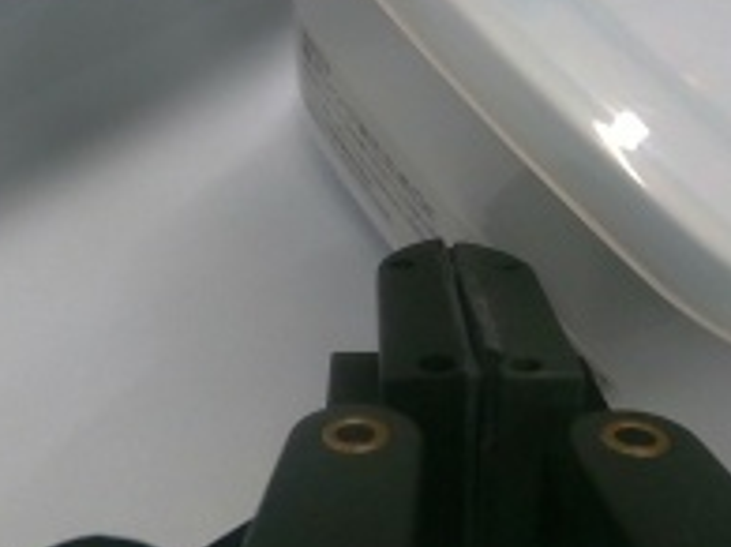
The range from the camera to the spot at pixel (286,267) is 14.0 centimeters.
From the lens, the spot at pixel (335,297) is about 13.8 centimeters away.
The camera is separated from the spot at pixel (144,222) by 14.3 centimeters.
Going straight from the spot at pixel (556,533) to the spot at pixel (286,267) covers 7.3 centimeters.
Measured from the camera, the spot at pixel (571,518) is 7.5 centimeters away.
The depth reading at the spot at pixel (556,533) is 8.0 centimeters.
